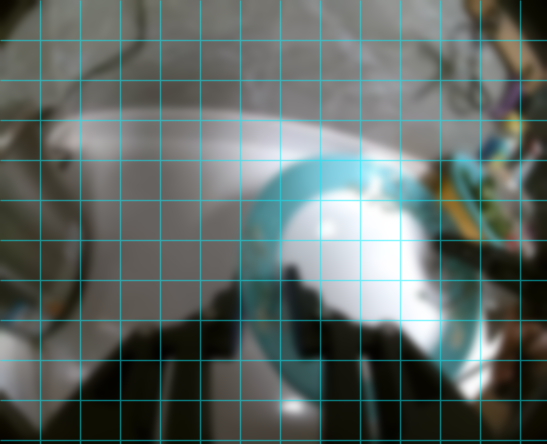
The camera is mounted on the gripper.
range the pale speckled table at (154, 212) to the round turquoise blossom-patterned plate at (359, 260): 27.7 centimeters.
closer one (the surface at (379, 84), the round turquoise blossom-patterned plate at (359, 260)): The round turquoise blossom-patterned plate at (359, 260).
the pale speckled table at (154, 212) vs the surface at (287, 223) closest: The surface at (287, 223).
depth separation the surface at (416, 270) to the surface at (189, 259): 10.9 centimeters.
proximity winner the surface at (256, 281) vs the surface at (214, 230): The surface at (256, 281).
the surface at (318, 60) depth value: 27.5 centimeters.
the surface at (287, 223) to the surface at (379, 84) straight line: 35.9 centimeters.
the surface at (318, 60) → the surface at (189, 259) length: 37.2 centimeters.
